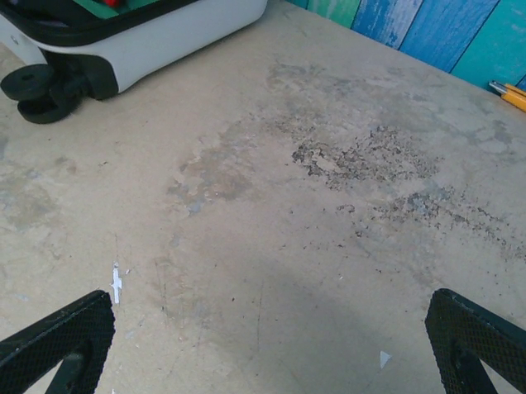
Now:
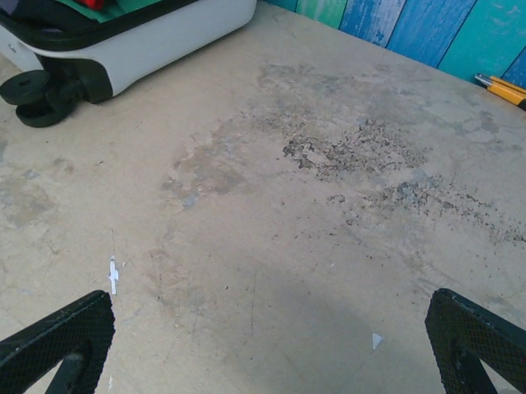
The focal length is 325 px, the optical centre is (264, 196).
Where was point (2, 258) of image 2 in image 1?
[2, 262]
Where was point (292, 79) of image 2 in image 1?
[302, 80]
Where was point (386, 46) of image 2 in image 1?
[399, 48]
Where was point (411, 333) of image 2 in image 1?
[419, 352]
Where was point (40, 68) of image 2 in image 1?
[44, 62]
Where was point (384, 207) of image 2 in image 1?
[395, 219]
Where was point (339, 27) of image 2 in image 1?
[351, 27]
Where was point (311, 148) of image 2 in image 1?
[321, 154]
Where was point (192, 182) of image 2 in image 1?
[198, 186]
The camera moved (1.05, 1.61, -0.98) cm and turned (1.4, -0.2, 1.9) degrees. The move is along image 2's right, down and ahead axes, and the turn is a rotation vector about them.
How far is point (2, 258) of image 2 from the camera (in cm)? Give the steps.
Match in image 1: (2, 262)
Lens distortion: small
Without the rotation = (2, 262) rotated by (-1.4, 0.2, -1.9) degrees = (5, 279)
Parallax in y = 279 - 258 = 21 px
Pixels from centre = 279 - 196 = 83 px
Depth = (focal length · move down - pixels from centre · move ahead) / parallax = (325 · 1.61 - 83 · (-0.98)) / 21 = (523.25 - (-81.34)) / 21 = 604.59 / 21 = 28.8 cm
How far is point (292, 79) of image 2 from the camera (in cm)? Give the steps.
Match in image 1: (302, 80)
Lens distortion: small
Without the rotation = (302, 80) rotated by (-1.4, 0.2, -1.9) degrees = (299, 88)
Parallax in y = 88 - 79 = 9 px, too small to triangulate
Depth by eye ≈ 48.9 cm
